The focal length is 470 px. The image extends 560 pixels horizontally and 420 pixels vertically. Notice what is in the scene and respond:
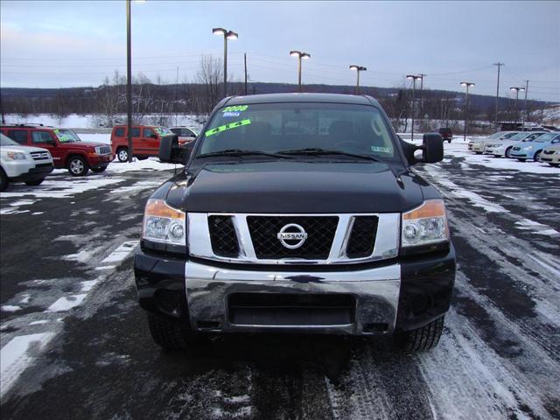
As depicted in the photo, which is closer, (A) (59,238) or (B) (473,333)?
(B) (473,333)

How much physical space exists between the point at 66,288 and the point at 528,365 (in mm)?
4042

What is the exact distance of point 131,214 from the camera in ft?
28.9

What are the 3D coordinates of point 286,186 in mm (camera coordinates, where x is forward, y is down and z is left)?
(2752, -137, -39)

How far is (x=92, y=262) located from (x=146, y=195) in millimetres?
6149

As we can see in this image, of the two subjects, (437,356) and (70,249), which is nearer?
(437,356)

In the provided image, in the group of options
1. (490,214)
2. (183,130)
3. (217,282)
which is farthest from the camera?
(183,130)

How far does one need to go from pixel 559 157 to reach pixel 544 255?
1759 centimetres

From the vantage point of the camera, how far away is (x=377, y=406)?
260 centimetres

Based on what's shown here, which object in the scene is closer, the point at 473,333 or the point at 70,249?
the point at 473,333

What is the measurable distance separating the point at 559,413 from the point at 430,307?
861 millimetres

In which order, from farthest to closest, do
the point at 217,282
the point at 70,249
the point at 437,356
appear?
the point at 70,249, the point at 437,356, the point at 217,282

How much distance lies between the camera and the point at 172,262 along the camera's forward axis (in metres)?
2.67

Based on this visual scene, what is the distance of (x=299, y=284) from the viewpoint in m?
2.50

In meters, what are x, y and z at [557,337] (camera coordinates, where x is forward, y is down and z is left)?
(3.52, 0.96, -2.09)

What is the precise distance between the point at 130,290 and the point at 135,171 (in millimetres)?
15339

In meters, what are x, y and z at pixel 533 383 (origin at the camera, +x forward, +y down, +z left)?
(2.85, 1.06, -1.55)

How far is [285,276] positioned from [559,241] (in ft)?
19.3

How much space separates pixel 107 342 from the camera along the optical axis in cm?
339

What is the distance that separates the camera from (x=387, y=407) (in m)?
2.59

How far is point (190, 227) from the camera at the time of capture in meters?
2.68

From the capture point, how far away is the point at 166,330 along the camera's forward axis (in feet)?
9.98

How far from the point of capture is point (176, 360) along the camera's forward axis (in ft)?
10.3
